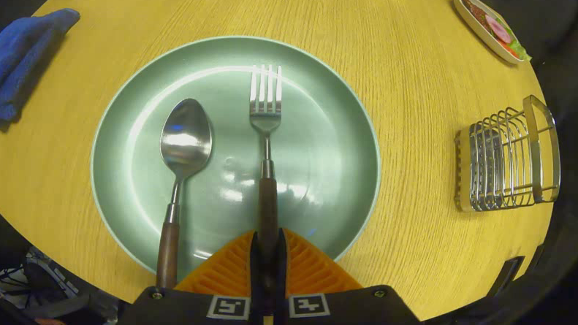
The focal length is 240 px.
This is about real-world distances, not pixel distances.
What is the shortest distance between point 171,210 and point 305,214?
0.302ft

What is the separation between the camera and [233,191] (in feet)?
0.548

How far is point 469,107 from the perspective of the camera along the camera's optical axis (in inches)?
8.65

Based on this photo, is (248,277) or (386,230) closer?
(248,277)

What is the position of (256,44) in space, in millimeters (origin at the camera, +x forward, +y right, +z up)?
(176, -26, 113)

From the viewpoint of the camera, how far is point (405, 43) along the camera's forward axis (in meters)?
0.226

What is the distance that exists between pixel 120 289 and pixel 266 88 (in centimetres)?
24.1

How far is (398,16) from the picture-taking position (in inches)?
9.37

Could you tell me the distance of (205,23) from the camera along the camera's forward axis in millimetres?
199

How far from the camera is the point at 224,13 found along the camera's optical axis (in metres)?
0.205

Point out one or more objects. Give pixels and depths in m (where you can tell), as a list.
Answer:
- round pale-green plate (337,158): 0.177 m
- wire cutlery holder (509,158)
- steel fork (265,114): 0.178 m
- wooden-handled steel spoon (185,142): 0.159 m
- yellow wooden table (418,71): 0.218 m

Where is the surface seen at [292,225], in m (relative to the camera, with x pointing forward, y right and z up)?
(0.165, 0.003, -0.051)

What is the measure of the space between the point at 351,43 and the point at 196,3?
18.8 cm

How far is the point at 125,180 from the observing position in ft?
0.490

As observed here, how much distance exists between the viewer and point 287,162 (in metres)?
0.176

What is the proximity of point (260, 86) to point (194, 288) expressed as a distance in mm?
166

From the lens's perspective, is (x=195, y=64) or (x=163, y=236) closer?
(x=163, y=236)
